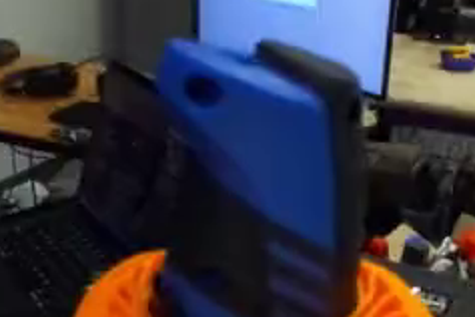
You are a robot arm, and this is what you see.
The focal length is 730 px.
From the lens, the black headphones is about 71 inches away.
